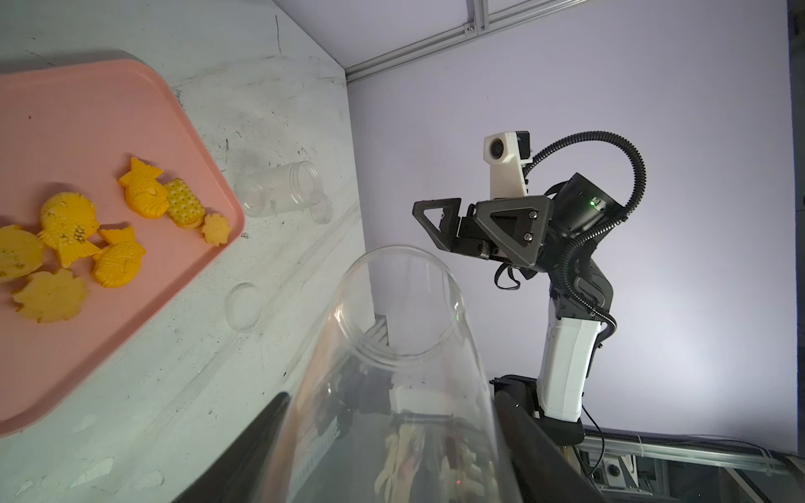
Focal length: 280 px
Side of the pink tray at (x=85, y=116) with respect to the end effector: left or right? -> Left
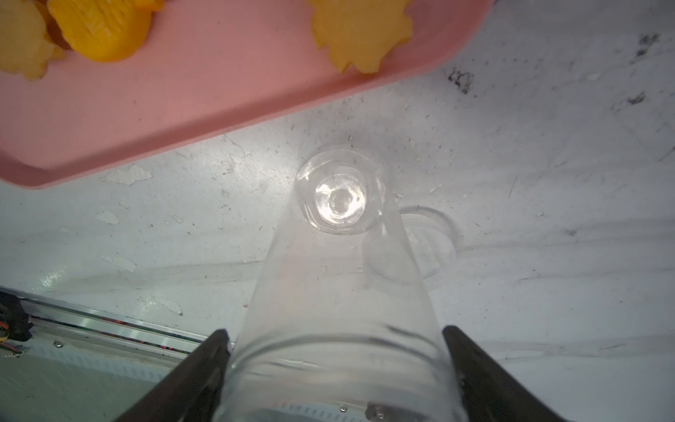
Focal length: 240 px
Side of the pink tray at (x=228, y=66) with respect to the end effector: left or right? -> Left
